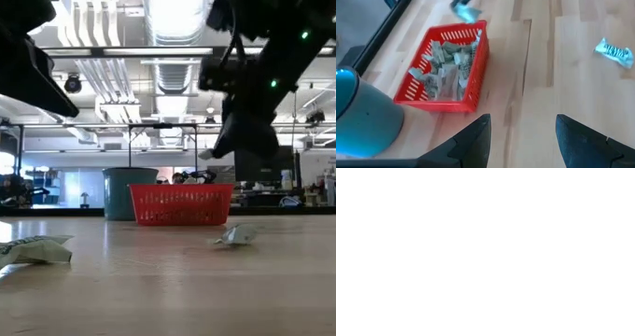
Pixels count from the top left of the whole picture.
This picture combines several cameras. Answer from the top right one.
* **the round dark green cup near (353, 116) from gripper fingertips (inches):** 8.9
